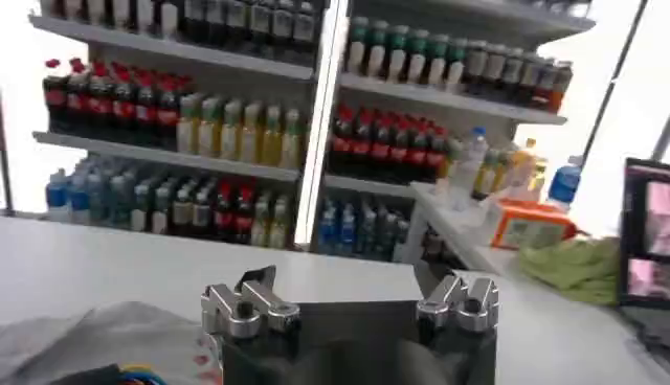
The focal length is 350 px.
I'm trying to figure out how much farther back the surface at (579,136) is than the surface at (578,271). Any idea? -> 126.3 cm
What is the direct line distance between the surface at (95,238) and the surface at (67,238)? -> 3.2 cm
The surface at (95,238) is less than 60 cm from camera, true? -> yes
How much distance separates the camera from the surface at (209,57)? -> 113.1 cm
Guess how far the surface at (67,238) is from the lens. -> 46.5 cm
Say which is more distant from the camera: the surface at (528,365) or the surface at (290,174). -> the surface at (290,174)
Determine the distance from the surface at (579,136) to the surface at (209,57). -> 186.0 cm
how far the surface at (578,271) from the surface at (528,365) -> 27.2 cm
